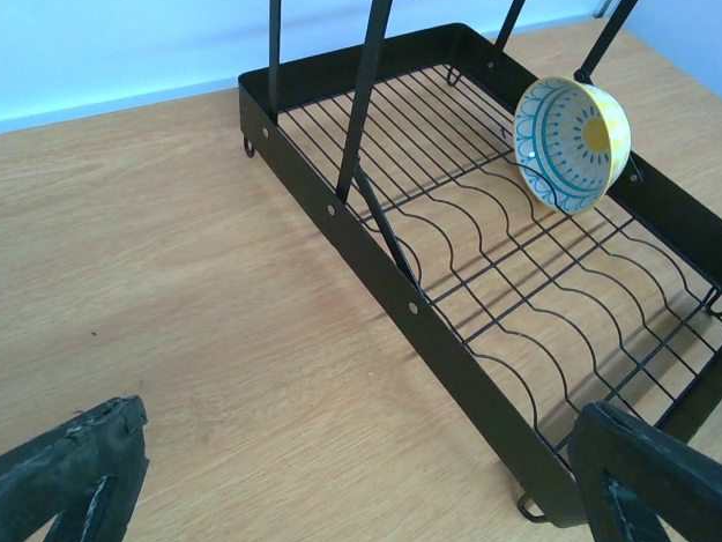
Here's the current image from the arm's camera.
Which sits closer to the camera, the spot at (225, 450) or the spot at (481, 355), in this frame?
Answer: the spot at (225, 450)
From the spot at (620, 342), how far is the spot at (225, 450)?
Answer: 0.315 m
From the viewpoint of this shot, is the spot at (354, 527) under 0.14 m away?
Answer: no
Work out how far the spot at (47, 381) is from the camera's viewpoint.
Answer: 0.286 m
At what distance from the camera does the spot at (268, 140) appear?
Answer: 0.385 m
Please compute the straight-line distance between the spot at (268, 140) and the spot at (47, 381).
Answer: 0.241 m
How much is the distance from the spot at (171, 139) to the spot at (481, 355)?
Answer: 0.337 m
